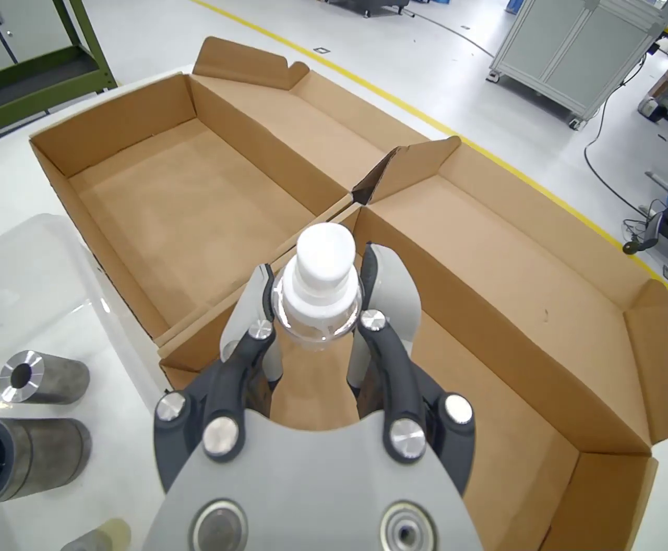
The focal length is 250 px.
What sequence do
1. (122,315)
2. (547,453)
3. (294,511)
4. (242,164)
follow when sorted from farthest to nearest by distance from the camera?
(242,164), (547,453), (122,315), (294,511)

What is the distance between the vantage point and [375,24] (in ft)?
7.536

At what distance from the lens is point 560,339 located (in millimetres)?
198

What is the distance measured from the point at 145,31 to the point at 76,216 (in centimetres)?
270.6

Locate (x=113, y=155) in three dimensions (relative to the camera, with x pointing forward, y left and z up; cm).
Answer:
(33.4, 28.9, 15.0)

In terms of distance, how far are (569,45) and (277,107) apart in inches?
92.44

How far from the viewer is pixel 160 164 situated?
1.091 ft

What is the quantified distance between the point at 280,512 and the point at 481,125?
2.073 metres

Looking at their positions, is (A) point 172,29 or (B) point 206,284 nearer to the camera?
(B) point 206,284

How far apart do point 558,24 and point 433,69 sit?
0.838m

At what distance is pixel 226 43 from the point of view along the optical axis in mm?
344

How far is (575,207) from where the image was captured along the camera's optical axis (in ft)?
4.189

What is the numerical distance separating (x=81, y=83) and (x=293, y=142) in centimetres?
94.2

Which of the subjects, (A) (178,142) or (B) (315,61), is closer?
(A) (178,142)

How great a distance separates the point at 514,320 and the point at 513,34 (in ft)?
8.154

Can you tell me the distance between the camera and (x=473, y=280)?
212 millimetres

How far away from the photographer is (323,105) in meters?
0.444

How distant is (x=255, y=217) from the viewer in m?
0.303

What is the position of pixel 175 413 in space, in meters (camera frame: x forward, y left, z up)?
(0.065, 0.040, -0.040)

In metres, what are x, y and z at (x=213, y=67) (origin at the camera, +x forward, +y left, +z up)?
(0.351, 0.159, 0.287)

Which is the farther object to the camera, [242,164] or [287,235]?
[242,164]

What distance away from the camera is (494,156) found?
1.405m

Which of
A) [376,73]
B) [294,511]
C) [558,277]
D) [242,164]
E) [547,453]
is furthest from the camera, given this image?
[376,73]
